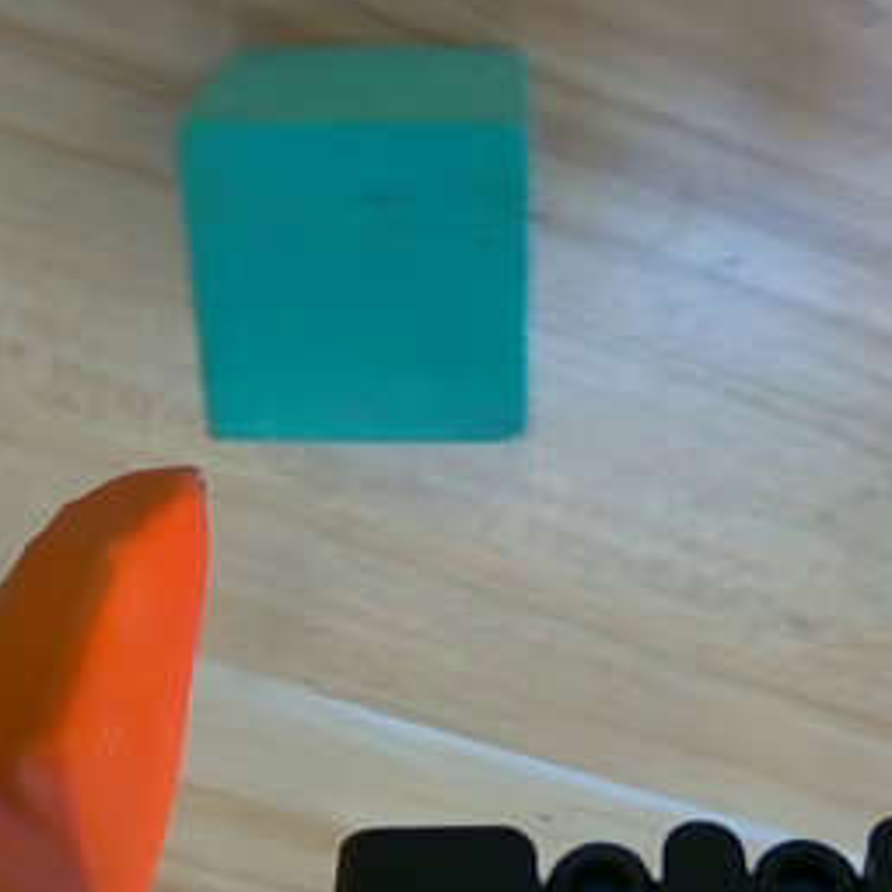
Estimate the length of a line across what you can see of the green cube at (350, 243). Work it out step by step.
Physical span ≈ 3.9 cm
Endpoints: (190, 243), (526, 243)
Span in pixels = 526 − 190 = 336 px
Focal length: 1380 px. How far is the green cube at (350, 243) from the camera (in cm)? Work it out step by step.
Depth = focal length × physical span ÷ span in pixels = 1380 × 3.9 ÷ 336 = 16.0 cm
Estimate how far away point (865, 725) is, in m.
0.246
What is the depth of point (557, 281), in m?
0.206
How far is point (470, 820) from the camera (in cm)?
25.5
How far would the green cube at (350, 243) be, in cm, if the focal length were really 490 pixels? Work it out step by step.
Depth = focal length × physical span ÷ span in pixels = 490 × 3.9 ÷ 336 = 5.7 cm
